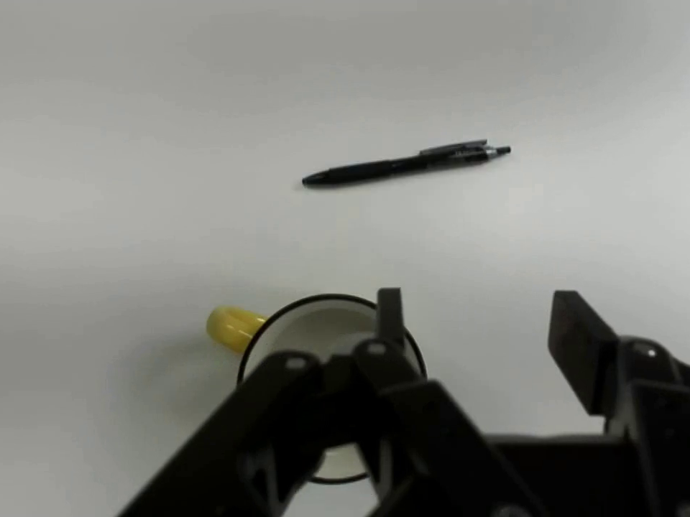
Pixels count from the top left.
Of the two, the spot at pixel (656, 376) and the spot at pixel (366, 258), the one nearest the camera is the spot at pixel (656, 376).
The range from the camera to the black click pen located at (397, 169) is 0.349 m.
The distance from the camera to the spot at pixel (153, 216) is 0.358 m.
